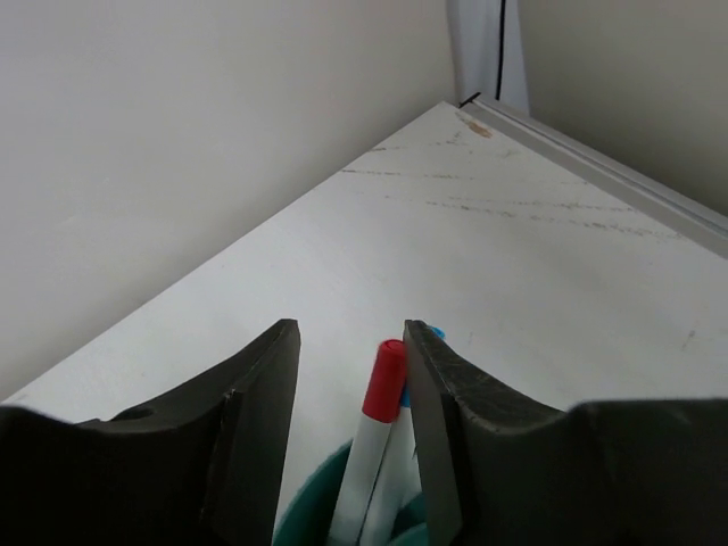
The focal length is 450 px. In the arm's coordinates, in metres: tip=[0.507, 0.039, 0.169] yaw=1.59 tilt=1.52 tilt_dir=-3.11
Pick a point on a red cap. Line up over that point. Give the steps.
Red cap: at (378, 398)
Spot straight below the gripper: (398, 448)
Gap right in the picture ≈ 0.007 m, ignoring height (the point only appears left of the landing spot because of the viewpoint)
Gap up in the picture ≈ -0.020 m, ignoring height (the point only appears above the landing spot because of the viewpoint)
Picture right, in the arm's axes = (cos(yaw), sin(yaw)) = (cos(1.59), sin(1.59)) = (-0.019, 1.000)
Picture up, in the arm's axes = (-sin(yaw), cos(yaw)) = (-1.000, -0.019)
Move = gap right × picture right + gap up × picture up = 0.007 × (-0.019, 1.000) + (-0.020) × (-1.000, -0.019) = (0.020, 0.007) m
Target = tip + move = (0.507, 0.039) + (0.020, 0.007) = (0.527, 0.046) m
Length of the move = √(0.020² + 0.007²) = 0.021 m
Lined up already (within 0.02 m)? 0.021 ≥ 0.02, so no
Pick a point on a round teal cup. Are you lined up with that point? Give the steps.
Round teal cup: at (307, 518)
Spot straight below the gripper: (398, 448)
Gap right in the picture ≈ -0.030 m
Gap up in the picture ≈ -0.048 m
Picture right, in the arm's axes = (cos(yaw), sin(yaw)) = (cos(1.59), sin(1.59)) = (-0.019, 1.000)
Picture up, in the arm's axes = (-sin(yaw), cos(yaw)) = (-1.000, -0.019)
Move = gap right × picture right + gap up × picture up = -0.030 × (-0.019, 1.000) + (-0.048) × (-1.000, -0.019) = (0.049, -0.029) m
Target = tip + move = (0.507, 0.039) + (0.049, -0.029) = (0.556, 0.010) m
Length of the move = √(0.049² + (-0.029)²) = 0.057 m
Lined up (within 0.02 m)? 0.057 ≥ 0.02, so no
